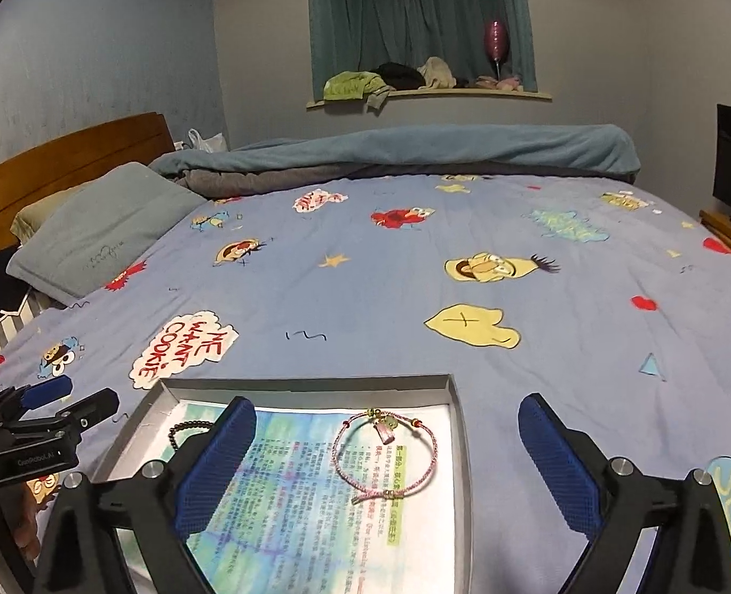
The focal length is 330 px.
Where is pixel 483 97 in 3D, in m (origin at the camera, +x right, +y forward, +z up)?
(0.729, 1.725, 1.283)

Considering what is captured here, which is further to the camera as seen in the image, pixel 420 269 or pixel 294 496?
pixel 420 269

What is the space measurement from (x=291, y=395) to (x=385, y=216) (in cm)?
49.8

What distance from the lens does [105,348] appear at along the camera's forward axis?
1.312ft

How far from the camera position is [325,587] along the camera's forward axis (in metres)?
0.14

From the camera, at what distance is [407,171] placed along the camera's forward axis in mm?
991

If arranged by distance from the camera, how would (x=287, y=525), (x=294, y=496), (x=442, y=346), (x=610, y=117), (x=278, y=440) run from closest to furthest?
(x=287, y=525) < (x=294, y=496) < (x=278, y=440) < (x=442, y=346) < (x=610, y=117)

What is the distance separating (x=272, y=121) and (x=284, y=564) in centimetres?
242.3

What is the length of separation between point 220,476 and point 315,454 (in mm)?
164

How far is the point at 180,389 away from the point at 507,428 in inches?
12.14

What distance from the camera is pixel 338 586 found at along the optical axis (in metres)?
0.14

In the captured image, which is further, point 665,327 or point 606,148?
point 606,148

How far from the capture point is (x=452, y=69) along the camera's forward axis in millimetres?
2099

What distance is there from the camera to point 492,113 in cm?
176.4

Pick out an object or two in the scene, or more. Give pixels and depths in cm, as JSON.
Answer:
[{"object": "ledge", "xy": [459, 92], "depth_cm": 174.2}, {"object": "rolled blue blanket", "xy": [415, 149], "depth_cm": 96.7}]

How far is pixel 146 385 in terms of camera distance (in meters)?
0.33

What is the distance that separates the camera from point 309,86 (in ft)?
6.11

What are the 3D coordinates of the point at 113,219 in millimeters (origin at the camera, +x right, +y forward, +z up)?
(-778, 773, 246)
